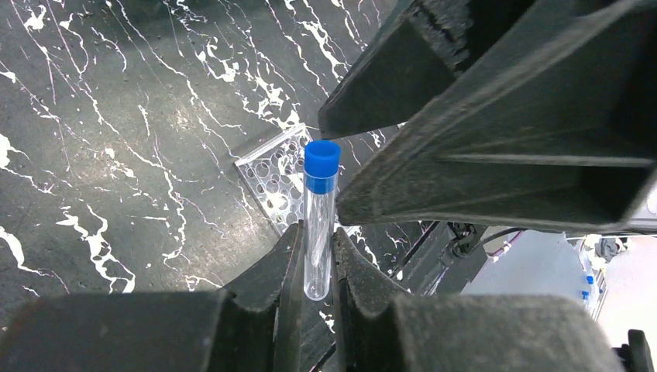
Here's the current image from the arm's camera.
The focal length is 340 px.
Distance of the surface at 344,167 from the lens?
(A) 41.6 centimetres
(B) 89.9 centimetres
(A)
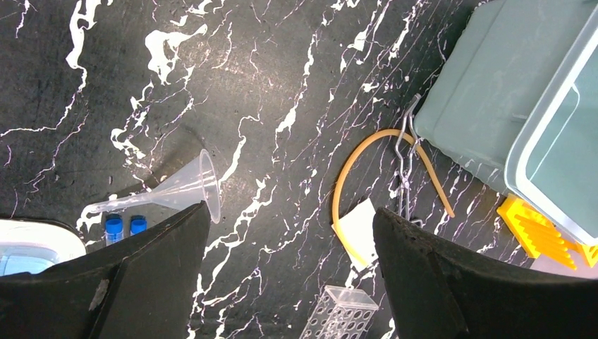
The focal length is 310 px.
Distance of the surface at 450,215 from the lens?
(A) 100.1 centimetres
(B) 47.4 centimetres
(B)
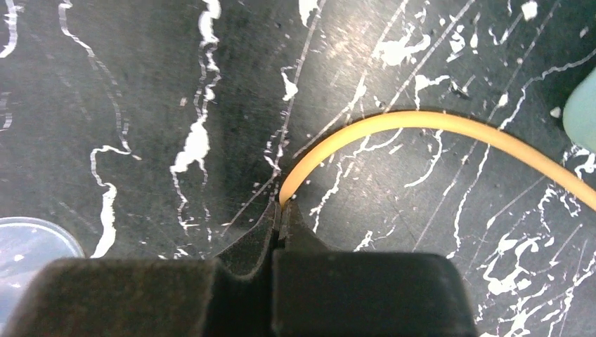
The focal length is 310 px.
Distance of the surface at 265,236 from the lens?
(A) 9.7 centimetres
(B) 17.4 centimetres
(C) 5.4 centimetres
(A)
